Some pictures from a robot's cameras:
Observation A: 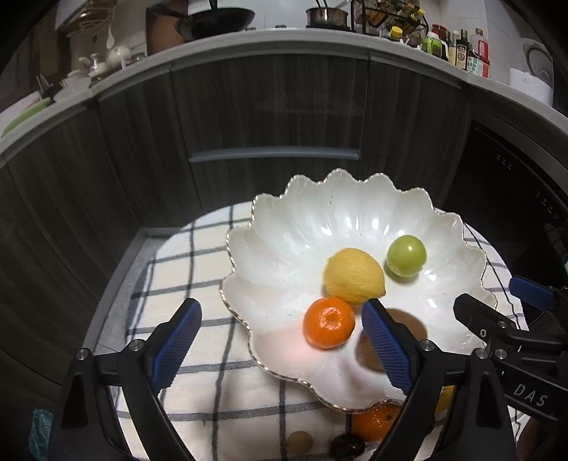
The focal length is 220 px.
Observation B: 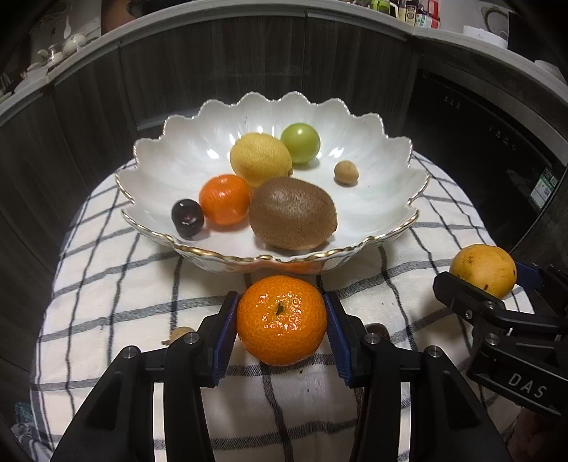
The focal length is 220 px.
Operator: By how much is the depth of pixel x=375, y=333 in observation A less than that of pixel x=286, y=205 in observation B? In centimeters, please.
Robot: 5.1 cm
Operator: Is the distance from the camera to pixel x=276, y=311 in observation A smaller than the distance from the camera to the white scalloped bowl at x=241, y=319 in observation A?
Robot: nope
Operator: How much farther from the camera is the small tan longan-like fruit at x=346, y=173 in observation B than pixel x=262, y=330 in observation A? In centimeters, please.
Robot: 4.8 cm
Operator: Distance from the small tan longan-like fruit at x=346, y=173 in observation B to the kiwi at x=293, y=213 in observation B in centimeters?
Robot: 11.2 cm
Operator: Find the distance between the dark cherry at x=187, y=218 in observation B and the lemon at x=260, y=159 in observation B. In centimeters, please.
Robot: 8.2 cm
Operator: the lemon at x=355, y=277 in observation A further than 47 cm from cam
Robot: nope
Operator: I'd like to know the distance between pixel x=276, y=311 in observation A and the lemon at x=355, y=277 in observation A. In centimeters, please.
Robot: 8.3 cm
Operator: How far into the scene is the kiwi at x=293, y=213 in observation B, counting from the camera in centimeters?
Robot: 14.2 cm
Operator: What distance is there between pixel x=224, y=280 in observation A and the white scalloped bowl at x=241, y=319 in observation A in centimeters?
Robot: 3.6 cm
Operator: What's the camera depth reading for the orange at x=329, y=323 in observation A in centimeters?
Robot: 17.1 cm
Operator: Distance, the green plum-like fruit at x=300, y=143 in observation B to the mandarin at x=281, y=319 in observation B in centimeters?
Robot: 19.3 cm
